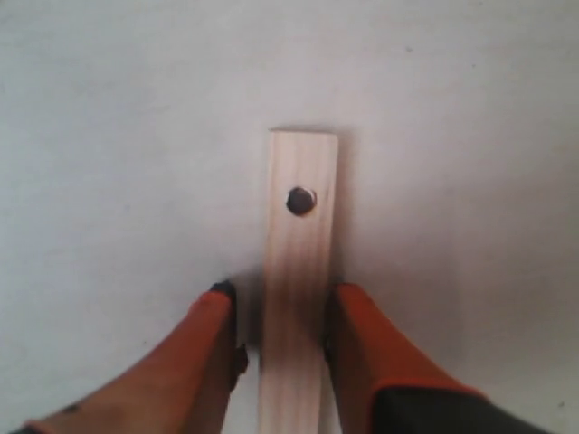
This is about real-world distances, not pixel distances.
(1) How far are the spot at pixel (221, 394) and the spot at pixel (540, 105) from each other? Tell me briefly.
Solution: approx 4 inches
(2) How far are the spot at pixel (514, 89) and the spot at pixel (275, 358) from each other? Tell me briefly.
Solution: approx 4 inches
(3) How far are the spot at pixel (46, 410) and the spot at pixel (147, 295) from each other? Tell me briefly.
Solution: approx 2 inches
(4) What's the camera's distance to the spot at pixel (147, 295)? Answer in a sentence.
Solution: I'd say 5 inches.
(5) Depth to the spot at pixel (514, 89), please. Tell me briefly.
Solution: Roughly 5 inches from the viewpoint.
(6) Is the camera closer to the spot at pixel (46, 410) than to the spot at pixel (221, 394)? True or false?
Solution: false
